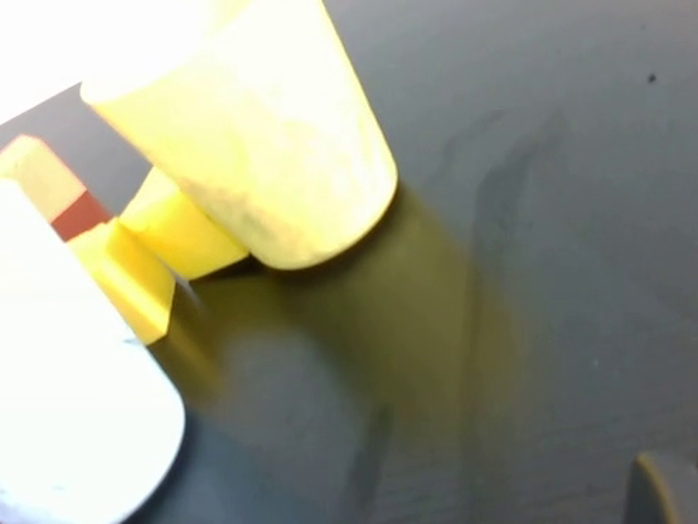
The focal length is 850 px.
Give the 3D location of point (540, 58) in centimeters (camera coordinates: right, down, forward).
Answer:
(6.4, -6.9, 29.1)

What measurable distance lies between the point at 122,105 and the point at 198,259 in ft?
0.256

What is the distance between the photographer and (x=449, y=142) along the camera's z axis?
0.924 feet

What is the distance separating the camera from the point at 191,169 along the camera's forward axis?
24.3 centimetres

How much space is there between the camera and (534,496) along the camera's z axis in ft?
0.554

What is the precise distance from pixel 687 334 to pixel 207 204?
141 mm

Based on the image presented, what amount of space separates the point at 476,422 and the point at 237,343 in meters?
0.094

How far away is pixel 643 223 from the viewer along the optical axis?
208 mm

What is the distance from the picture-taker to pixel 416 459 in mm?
190

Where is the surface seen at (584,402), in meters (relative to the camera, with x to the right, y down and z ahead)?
(0.049, 0.029, 0.179)

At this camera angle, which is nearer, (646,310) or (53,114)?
(646,310)

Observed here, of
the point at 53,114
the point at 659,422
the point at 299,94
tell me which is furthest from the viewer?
the point at 53,114

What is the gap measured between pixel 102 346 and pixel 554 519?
117mm

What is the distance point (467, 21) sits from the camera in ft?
1.126

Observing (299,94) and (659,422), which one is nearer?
(659,422)

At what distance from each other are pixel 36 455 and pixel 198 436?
0.046 m

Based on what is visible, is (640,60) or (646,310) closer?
(646,310)

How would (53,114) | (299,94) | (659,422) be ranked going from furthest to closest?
(53,114) > (299,94) > (659,422)

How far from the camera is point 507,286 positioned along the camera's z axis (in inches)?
8.49

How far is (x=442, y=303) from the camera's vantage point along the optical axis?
22.4cm

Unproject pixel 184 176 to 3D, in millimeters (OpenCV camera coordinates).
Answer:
(-47, -25, 247)

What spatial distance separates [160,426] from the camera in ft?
0.751

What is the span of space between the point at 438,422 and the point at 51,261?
101mm
